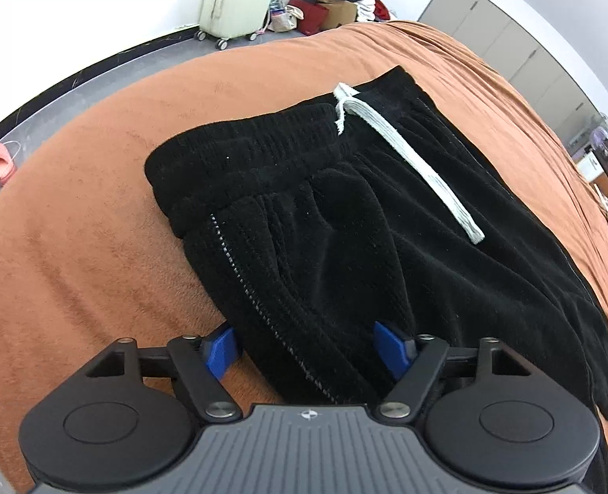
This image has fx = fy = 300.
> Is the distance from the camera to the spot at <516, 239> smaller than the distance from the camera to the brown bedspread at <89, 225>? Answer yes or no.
No.
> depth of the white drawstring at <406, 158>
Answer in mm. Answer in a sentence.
In camera coordinates, the white drawstring at <406, 158> has a depth of 241 mm.
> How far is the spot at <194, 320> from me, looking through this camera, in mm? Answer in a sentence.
The range from the camera to the spot at <194, 320> is 131 mm.
